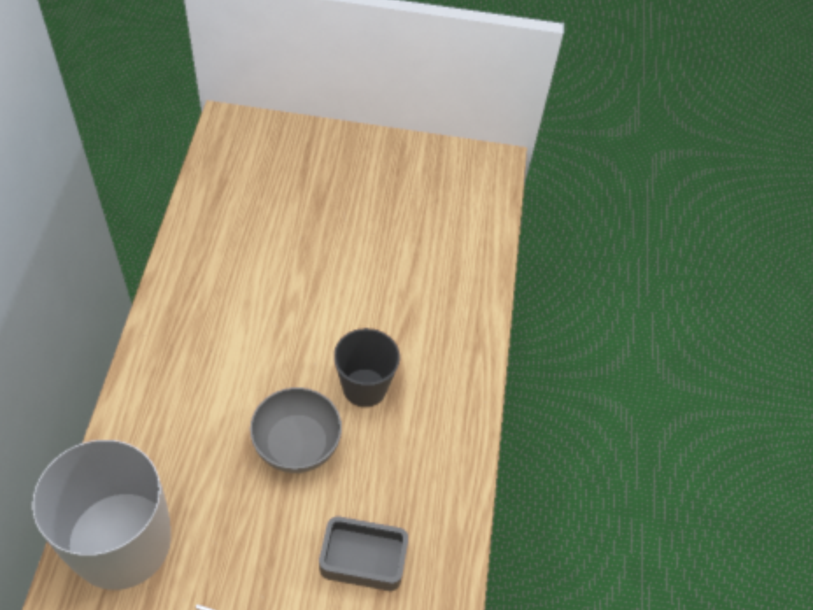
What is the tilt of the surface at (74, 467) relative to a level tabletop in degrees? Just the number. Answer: 89
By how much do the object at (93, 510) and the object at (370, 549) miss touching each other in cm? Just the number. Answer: 17.3
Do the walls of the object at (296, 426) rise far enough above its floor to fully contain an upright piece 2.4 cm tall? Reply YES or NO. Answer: YES.
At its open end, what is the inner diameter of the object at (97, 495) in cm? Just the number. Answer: 12.8
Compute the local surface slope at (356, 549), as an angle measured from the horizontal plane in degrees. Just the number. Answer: 0
